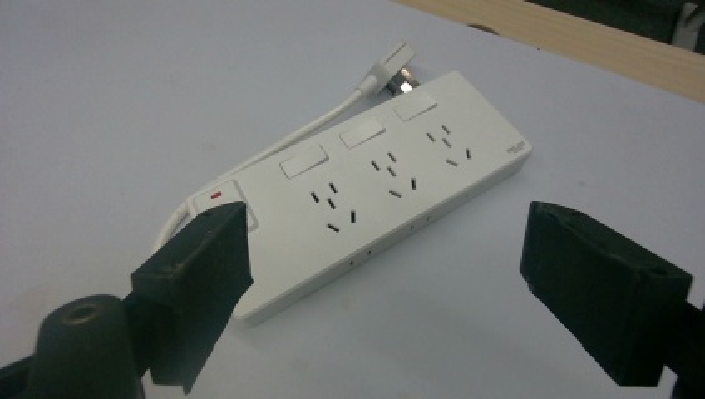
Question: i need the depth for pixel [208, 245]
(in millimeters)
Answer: about 76 mm

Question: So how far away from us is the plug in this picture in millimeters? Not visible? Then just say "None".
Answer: about 261 mm

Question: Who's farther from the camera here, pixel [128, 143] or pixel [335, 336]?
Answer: pixel [128, 143]

